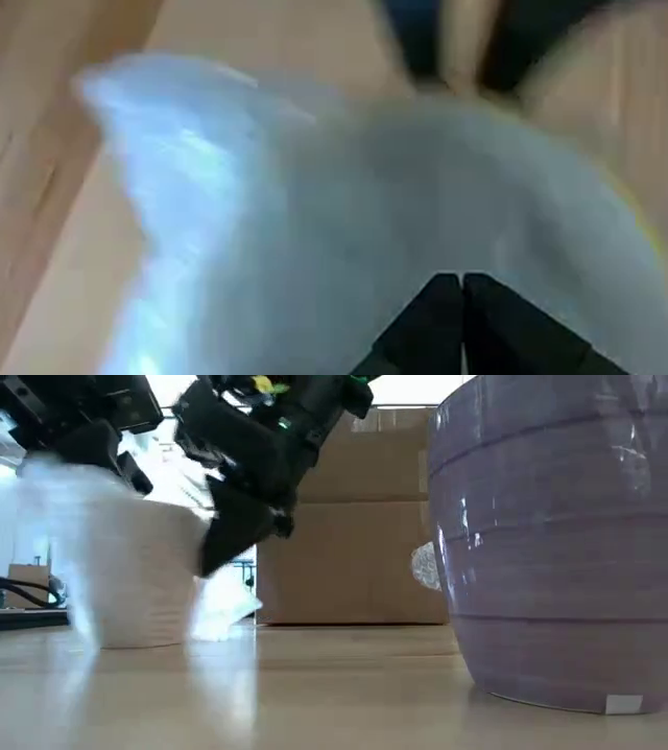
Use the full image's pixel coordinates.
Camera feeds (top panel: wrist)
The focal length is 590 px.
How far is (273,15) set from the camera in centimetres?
25.3

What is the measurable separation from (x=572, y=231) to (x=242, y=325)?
127 mm

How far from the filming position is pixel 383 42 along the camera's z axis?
250mm

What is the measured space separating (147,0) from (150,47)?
2.3 centimetres

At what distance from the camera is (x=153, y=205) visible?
219 millimetres

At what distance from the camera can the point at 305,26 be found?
251 millimetres

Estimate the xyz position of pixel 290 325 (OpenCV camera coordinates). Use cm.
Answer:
(-1.4, 4.7, 20.4)

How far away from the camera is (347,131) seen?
226 mm

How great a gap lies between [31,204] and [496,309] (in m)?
0.186

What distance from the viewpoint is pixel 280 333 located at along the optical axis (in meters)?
0.203

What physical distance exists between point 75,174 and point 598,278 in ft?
0.646

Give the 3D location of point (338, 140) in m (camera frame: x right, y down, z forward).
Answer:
(0.002, -0.018, 0.224)

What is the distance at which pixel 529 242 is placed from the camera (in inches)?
8.53

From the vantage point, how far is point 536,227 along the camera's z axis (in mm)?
218
